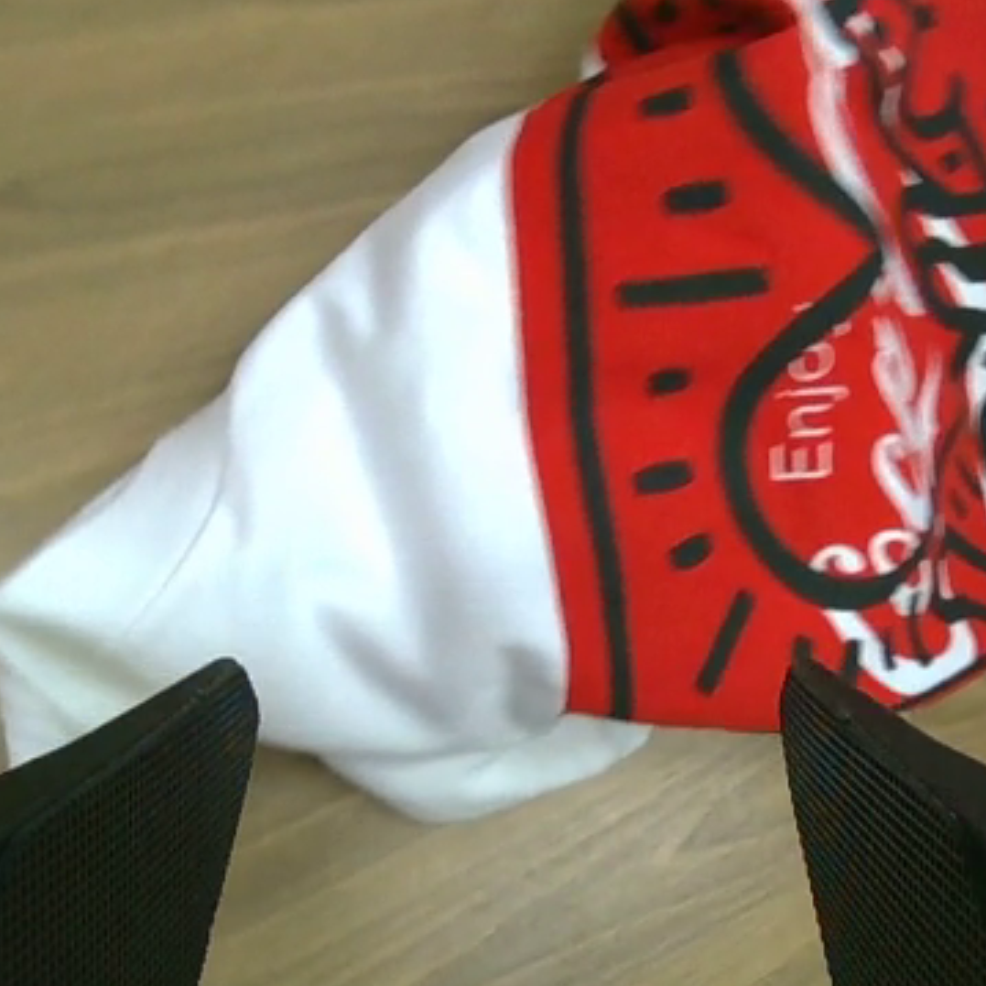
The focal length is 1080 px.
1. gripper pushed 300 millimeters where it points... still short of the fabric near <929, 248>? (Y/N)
N
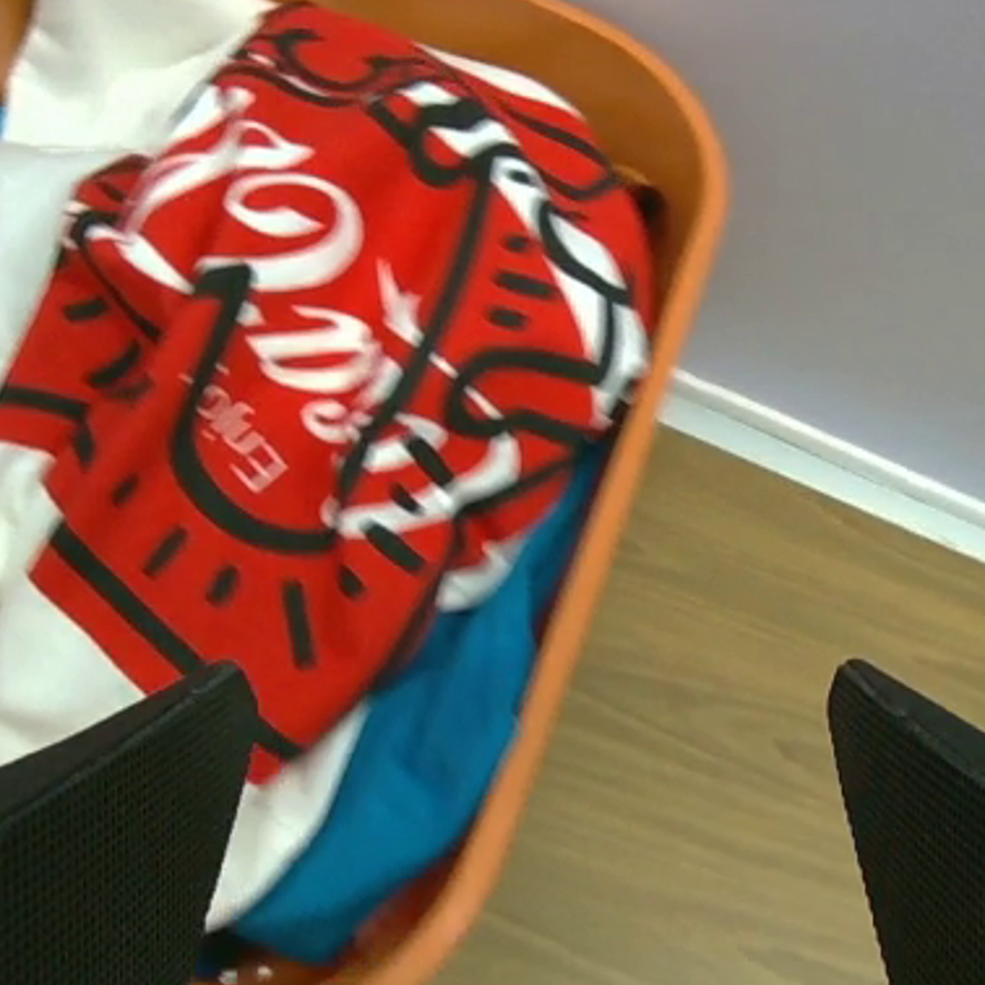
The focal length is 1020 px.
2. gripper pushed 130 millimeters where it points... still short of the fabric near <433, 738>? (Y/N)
N
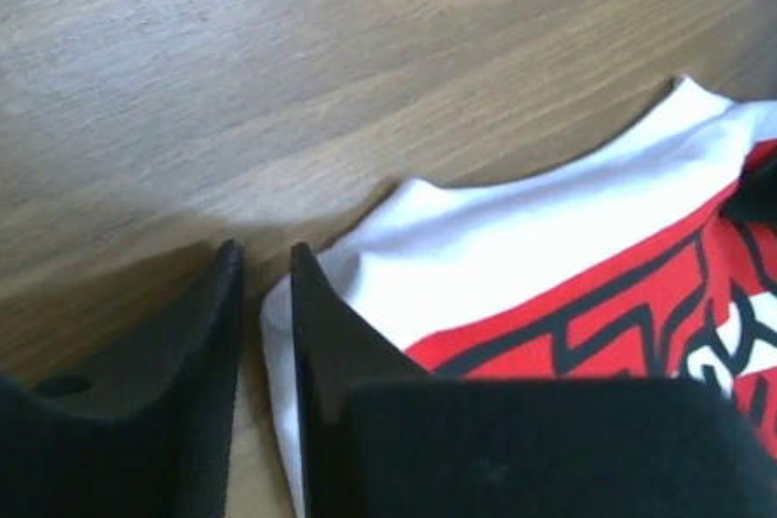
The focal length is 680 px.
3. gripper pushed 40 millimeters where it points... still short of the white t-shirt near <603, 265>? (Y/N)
N
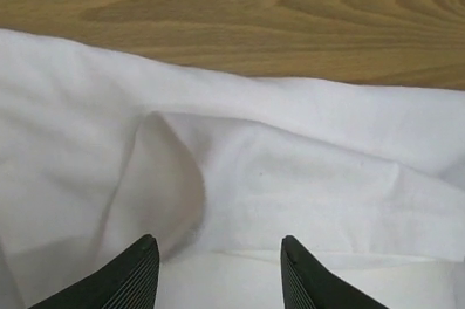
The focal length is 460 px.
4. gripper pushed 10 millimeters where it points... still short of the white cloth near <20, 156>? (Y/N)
Y
